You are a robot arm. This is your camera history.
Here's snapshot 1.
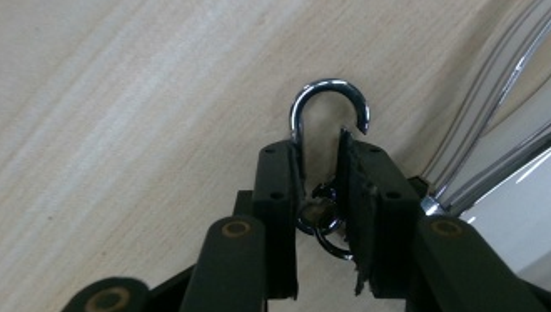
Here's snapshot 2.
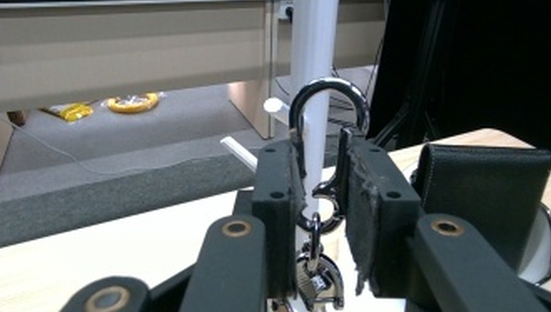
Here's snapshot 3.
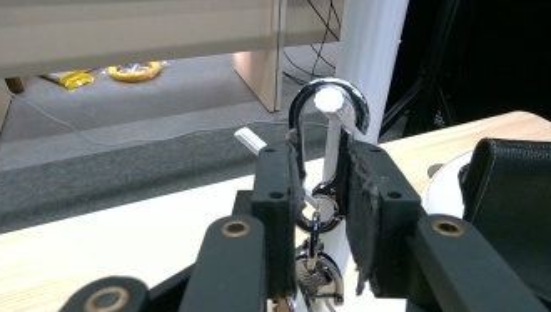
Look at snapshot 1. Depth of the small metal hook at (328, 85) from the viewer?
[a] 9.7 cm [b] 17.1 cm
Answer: [a]
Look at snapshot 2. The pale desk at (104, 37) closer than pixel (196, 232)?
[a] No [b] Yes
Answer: [a]
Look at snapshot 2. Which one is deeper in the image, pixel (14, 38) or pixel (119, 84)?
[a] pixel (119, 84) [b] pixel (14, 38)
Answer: [a]
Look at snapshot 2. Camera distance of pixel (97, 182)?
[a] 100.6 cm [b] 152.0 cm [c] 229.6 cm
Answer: [b]
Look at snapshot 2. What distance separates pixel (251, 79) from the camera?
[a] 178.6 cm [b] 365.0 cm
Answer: [a]
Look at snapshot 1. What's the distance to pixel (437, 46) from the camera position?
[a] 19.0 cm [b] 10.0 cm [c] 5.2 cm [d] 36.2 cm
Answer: [b]
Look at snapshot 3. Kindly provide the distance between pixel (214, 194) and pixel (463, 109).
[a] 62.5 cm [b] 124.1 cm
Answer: [b]
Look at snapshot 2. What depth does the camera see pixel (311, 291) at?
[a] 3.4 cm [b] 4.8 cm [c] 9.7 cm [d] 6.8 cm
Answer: [c]
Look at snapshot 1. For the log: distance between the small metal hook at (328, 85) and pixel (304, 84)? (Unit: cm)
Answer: 0.8 cm
